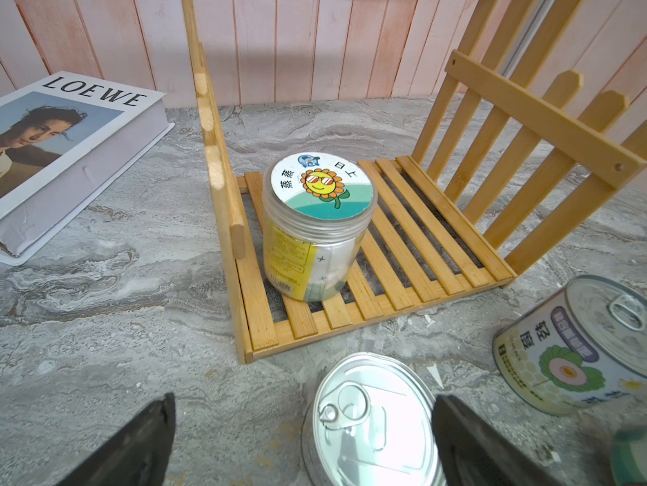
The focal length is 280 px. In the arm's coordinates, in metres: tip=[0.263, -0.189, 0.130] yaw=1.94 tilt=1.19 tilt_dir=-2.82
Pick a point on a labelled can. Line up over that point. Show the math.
Labelled can: pixel (594, 345)
Spot straight below the gripper: (284, 456)
Error right in the picture ≈ 0.191 m
Error up in the picture ≈ 0.047 m
Picture right, in the arm's axes = (cos(yaw), sin(yaw)) = (cos(1.94), sin(1.94)) = (-0.361, 0.933)
Picture up, in the arm's axes = (-sin(yaw), cos(yaw)) = (-0.933, -0.361)
Move = error right * picture right + error up * picture up = 0.191 * (-0.361, 0.933) + 0.047 * (-0.933, -0.361) = (-0.113, 0.161) m
Target = tip + move = (0.263, -0.189) + (-0.113, 0.161) = (0.150, -0.028) m
Distance to move = sqrt((-0.113)^2 + 0.161^2) = 0.197 m
Lined up before the move (within 0.02 m)? 0.197 >= 0.02, so no
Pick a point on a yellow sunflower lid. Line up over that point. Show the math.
Yellow sunflower lid: pixel (322, 185)
Spot straight below the gripper: (284, 456)
Error right in the picture ≈ 0.015 m
Error up in the picture ≈ 0.137 m
Picture right, in the arm's axes = (cos(yaw), sin(yaw)) = (cos(1.94), sin(1.94)) = (-0.361, 0.933)
Picture up, in the arm's axes = (-sin(yaw), cos(yaw)) = (-0.933, -0.361)
Move = error right * picture right + error up * picture up = 0.015 * (-0.361, 0.933) + 0.137 * (-0.933, -0.361) = (-0.133, -0.035) m
Target = tip + move = (0.263, -0.189) + (-0.133, -0.035) = (0.130, -0.224) m
Distance to move = sqrt((-0.133)^2 + (-0.035)^2) = 0.138 m
Lined up before the move (within 0.02 m)? 0.138 >= 0.02, so no
